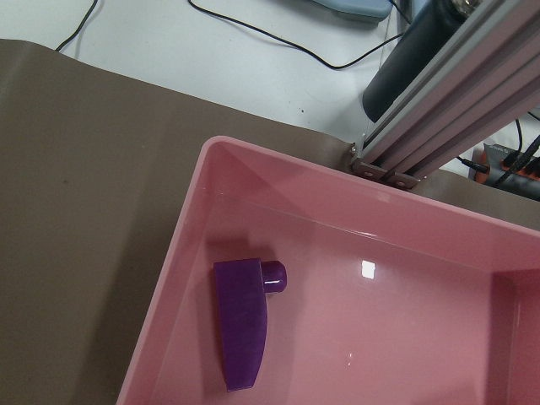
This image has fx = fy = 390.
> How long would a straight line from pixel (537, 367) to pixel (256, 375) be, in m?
0.243 m
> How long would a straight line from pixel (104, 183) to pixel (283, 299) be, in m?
0.190 m
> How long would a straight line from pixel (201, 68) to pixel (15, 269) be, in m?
0.327 m
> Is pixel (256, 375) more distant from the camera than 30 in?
no
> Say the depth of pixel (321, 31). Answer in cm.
56.5 cm
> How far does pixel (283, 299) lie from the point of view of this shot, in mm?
346 mm
